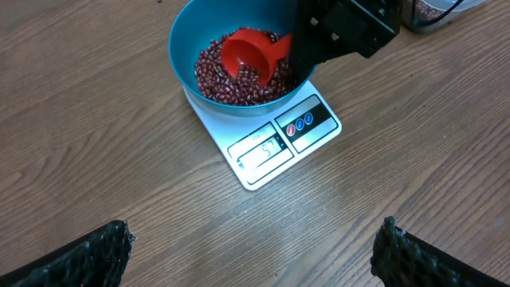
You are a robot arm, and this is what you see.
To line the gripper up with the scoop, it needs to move 0.6 cm to the left.
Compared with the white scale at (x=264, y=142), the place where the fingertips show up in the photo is lower.
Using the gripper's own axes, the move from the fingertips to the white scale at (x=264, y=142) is 1.2 cm to the right, 7.2 cm down and 22.9 cm forward.
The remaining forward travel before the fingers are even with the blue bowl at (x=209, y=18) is 29.7 cm.
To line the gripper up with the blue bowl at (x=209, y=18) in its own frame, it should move 5.9 cm to the left and 7.1 cm up.
